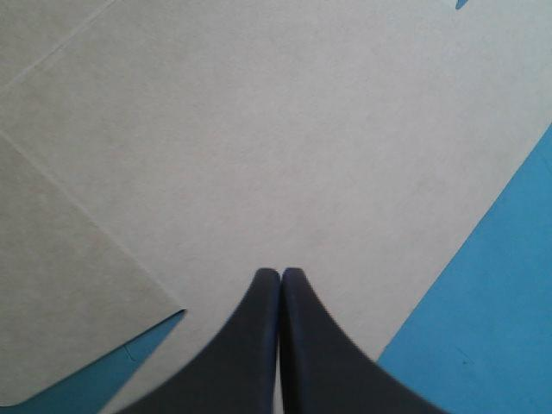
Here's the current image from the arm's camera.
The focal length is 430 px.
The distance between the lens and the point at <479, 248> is 0.274 m.
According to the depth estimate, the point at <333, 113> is 0.298 m from the camera.
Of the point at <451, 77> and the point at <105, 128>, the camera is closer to the point at <105, 128>.
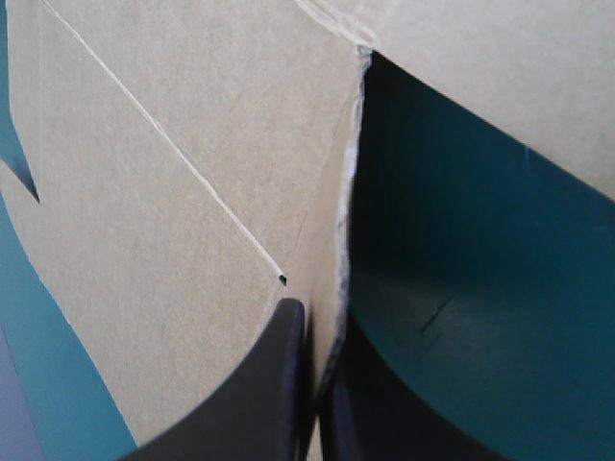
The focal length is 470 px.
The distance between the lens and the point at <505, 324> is 0.140 m.
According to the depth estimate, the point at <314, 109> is 0.173 m from the camera.
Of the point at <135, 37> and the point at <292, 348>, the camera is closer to the point at <292, 348>.
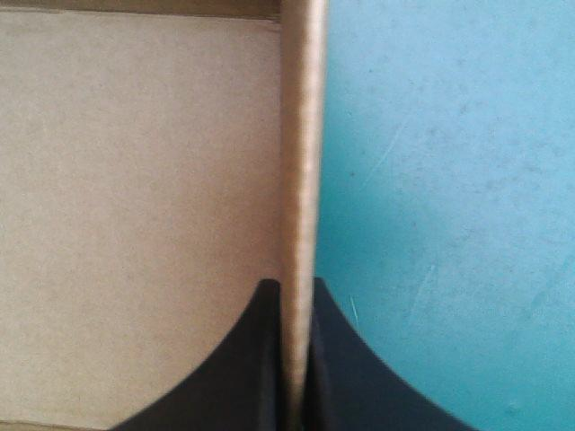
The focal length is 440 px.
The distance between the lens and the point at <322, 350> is 0.084 m.
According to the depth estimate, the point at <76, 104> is 0.156 m from the camera.
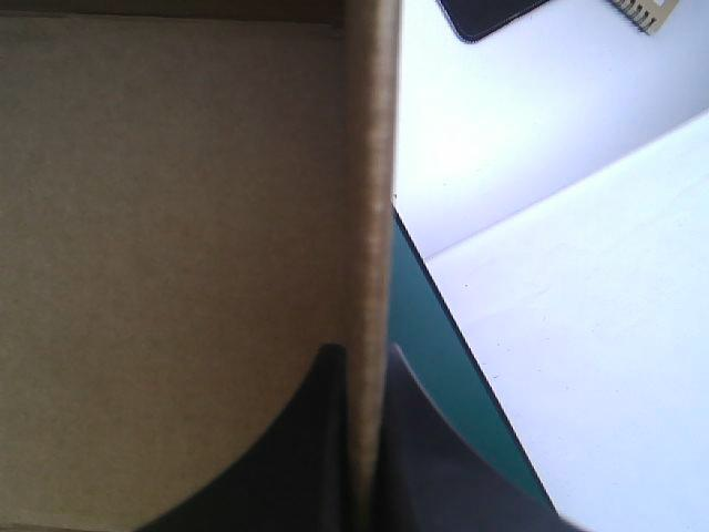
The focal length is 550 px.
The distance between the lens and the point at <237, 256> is 0.161 m.
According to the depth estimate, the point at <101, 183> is 0.161 m from the camera.
